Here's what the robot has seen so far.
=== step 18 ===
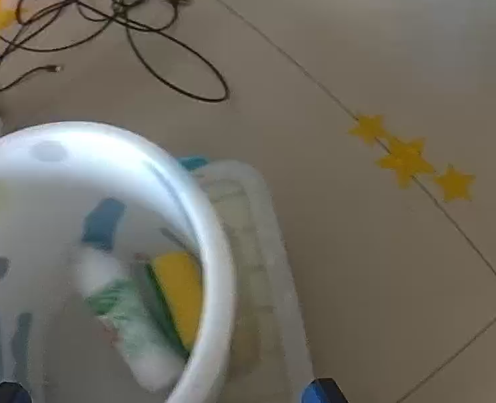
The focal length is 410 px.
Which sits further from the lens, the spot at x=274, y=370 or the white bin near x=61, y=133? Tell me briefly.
That's the spot at x=274, y=370.
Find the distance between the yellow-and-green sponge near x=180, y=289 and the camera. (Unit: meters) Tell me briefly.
Approximately 0.255 metres.
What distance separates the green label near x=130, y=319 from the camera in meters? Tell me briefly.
I'd estimate 0.253 metres.
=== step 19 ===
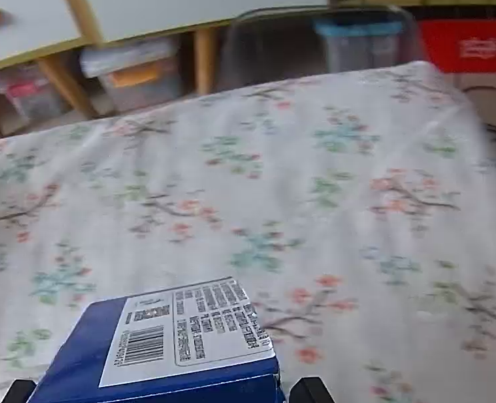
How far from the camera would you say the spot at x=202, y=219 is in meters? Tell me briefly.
0.283 metres from the camera.
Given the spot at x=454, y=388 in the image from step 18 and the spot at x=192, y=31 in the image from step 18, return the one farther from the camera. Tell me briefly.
The farther one is the spot at x=192, y=31 in the image from step 18.
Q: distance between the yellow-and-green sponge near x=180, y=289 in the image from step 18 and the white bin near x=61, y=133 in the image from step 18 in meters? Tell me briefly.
0.110 metres
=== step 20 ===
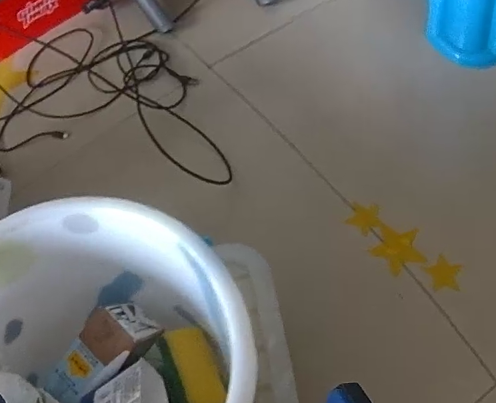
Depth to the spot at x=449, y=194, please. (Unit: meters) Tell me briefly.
Depth: 0.497 metres.
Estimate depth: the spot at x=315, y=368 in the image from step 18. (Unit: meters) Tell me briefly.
Estimated at 0.385 metres.
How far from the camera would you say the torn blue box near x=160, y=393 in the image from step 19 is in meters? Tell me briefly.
Roughly 0.084 metres from the viewpoint.
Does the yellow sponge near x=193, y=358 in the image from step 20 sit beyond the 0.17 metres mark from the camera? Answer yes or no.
yes
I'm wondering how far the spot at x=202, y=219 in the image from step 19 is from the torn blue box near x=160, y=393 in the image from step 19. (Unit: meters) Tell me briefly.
About 0.201 metres apart.
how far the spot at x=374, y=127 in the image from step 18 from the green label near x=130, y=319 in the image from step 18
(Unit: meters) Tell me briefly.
Just about 0.328 metres.
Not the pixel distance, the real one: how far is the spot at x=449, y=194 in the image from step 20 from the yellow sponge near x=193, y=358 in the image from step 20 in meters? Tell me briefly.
Somewhere around 0.374 metres.
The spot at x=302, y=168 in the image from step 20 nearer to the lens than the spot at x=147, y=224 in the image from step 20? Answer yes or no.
no
